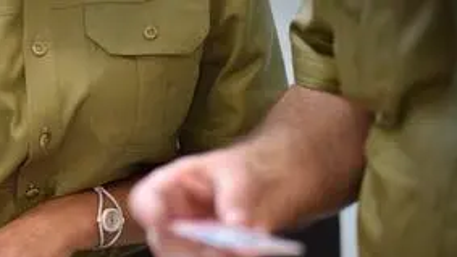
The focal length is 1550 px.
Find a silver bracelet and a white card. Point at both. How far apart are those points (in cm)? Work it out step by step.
Silver bracelet: at (109, 219), depth: about 147.6 cm
White card: at (238, 240), depth: about 103.1 cm
Offset across the image: about 8.6 cm
Depth offset = 147.6 - 103.1 = 44.5 cm
Distance = sqrt(offset across the image^2 + depth offset^2) = sqrt(8.6^2 + 44.5^2) = 45.3 cm
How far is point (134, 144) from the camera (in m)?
1.47
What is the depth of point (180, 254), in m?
1.07
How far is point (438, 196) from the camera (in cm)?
108.0
